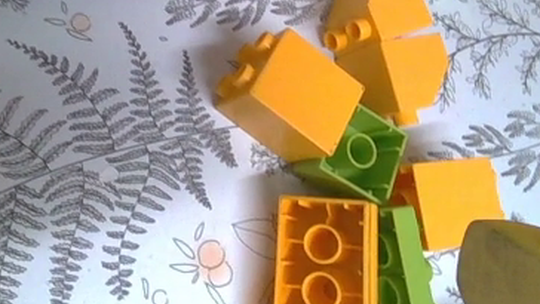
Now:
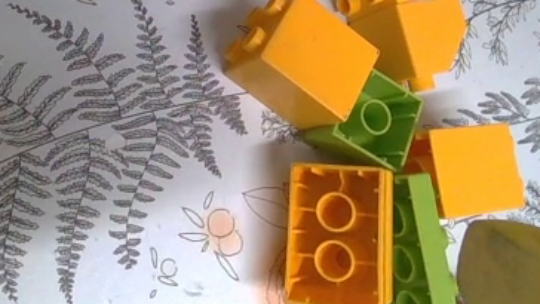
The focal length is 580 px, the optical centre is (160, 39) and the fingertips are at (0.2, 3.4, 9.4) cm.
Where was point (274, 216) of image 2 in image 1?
[263, 247]
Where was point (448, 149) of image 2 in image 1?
[431, 182]
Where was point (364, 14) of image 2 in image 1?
[350, 50]
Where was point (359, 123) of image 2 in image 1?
[345, 157]
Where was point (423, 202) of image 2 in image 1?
[407, 234]
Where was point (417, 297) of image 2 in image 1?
out of view
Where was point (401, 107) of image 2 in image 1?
[386, 141]
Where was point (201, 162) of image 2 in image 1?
[192, 194]
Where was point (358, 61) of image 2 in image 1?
[344, 96]
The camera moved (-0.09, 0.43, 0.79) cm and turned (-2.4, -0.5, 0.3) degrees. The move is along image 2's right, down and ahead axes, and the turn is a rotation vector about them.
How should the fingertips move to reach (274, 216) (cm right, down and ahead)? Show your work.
In image 1: (263, 247)
Lens distortion: small
With the camera's turn undone = (263, 247) rotated by (2.4, 0.5, -0.3) degrees = (268, 220)
Disparity in x = 268 - 274 = -6 px, too small to triangulate
Depth by eye ≈ 21.6 cm
Right of the camera = (x - centre x) × depth / focal length = (274 - 160) × 21.6 / 580 = 4.2 cm
Down from the camera = (y - centre y) × depth / focal length = (216 - 39) × 21.6 / 580 = 6.6 cm
Offset = (right, down, depth) - fingertips = (4.2, 6.6, 21.6) - (0.2, 3.4, 9.4) = (4.0, 3.2, 12.2) cm
If I closed now, would that point be between the fingertips? no
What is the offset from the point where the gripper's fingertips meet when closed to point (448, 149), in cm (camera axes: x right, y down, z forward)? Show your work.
In image 1: (431, 182)
Lens distortion: small
With the camera's turn undone = (431, 182) rotated by (2.4, 0.5, -0.3) degrees = (435, 156)
Disparity in x = 435 - 448 = -13 px
Pixels from centre = 435 - 160 = 275 px
Depth = (focal length × move right - pixels from centre × move ahead) / disparity = (580 × (-0.09) - 275 × 0.79) / (-13) = (-52.2 - 217.25) / (-13) = -269.45 / (-13) = 20.7 cm
Right of the camera = (x - centre x) × depth / focal length = (448 - 160) × 20.7 / 580 = 10.3 cm
Down from the camera = (y - centre y) × depth / focal length = (149 - 39) × 20.7 / 580 = 3.9 cm
Offset = (right, down, depth) - fingertips = (10.3, 3.9, 20.7) - (0.2, 3.4, 9.4) = (10.1, 0.5, 11.3) cm
If I closed now, would that point be between the fingertips? no
